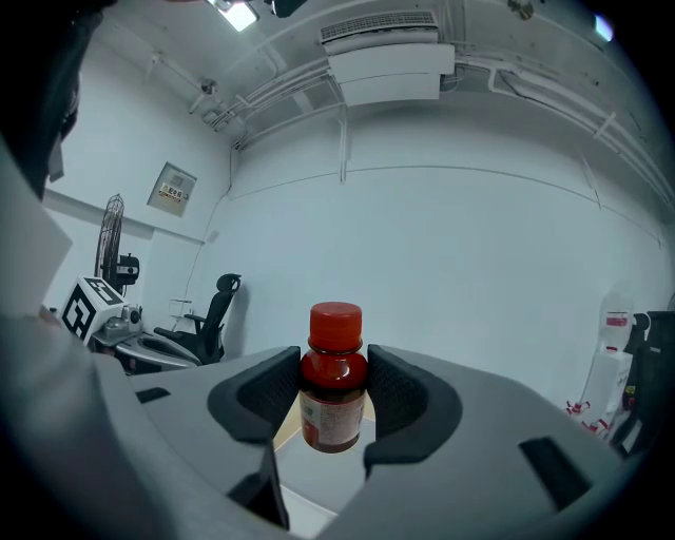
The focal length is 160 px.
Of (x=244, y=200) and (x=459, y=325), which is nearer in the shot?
(x=459, y=325)

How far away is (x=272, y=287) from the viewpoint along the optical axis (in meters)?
1.264

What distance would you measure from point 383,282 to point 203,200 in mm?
2289

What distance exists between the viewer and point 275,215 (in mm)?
1411

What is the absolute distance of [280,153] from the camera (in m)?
1.598

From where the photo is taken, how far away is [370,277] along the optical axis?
3.224 feet

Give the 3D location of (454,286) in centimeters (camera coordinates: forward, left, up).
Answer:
(79.1, -67.4, -10.8)

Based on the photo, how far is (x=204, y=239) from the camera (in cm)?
167.8

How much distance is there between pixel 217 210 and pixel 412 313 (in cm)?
243.6

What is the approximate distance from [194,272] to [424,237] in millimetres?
2454

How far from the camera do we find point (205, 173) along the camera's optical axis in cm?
153.8

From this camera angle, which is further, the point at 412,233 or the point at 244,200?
the point at 244,200

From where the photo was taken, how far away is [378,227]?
1.027 meters

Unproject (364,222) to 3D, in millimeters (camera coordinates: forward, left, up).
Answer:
(1070, -193, 315)

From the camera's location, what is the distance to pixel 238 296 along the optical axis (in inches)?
55.50

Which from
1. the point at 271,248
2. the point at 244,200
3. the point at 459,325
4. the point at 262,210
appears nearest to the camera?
the point at 459,325

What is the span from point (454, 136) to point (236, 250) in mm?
2318

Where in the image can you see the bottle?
[334,364]
